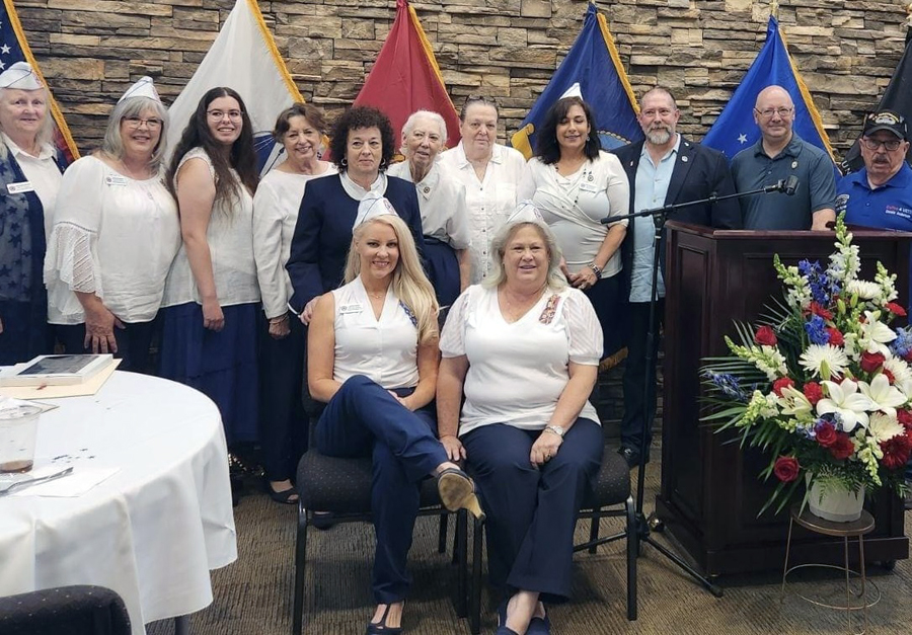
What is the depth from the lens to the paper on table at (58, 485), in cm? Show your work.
Edges: (10, 492), (118, 469)
True size across the view ~ 18.2 cm
Apparent size = sqrt((118 - 10)**2 + (492 - 469)**2) = 110 px
Focal length ~ 790 px
Distance from the camera = focal length * true size / apparent size = 790 * 18.2 / 110 = 130.7 cm
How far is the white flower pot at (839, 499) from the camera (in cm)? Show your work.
Edges: (807, 499), (864, 499)
True size across the view ~ 15.4 cm
Apparent size = 864 - 807 = 57 px
Distance from the camera = focal length * true size / apparent size = 790 * 15.4 / 57 = 213.4 cm
